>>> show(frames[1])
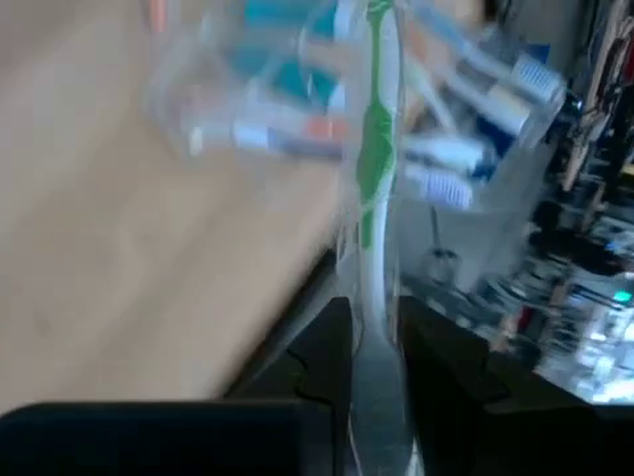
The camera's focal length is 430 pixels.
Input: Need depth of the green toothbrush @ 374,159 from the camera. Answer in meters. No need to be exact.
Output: 0.11 m
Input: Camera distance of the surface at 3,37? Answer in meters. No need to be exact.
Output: 0.19 m
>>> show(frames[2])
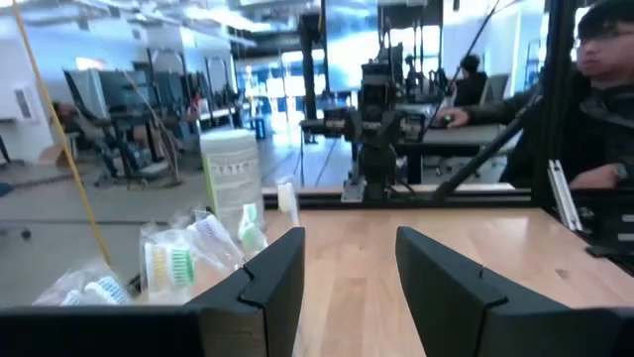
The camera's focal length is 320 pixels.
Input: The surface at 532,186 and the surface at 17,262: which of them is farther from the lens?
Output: The surface at 17,262
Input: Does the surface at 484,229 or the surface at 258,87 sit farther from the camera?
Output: The surface at 258,87
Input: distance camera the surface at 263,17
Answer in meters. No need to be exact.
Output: 5.07 m
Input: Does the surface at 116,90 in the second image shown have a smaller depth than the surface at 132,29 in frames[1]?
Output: Nope
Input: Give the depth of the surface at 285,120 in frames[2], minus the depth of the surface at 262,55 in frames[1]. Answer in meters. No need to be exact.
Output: 4.88 m
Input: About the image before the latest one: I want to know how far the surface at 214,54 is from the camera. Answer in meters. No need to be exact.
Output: 0.27 m
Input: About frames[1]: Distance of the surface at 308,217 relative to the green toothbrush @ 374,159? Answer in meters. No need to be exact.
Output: 0.31 m
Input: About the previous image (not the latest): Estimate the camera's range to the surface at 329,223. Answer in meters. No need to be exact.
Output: 0.45 m
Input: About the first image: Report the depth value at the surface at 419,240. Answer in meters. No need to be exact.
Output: 3.07 m
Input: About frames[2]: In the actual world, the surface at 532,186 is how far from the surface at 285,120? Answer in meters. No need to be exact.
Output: 4.69 m
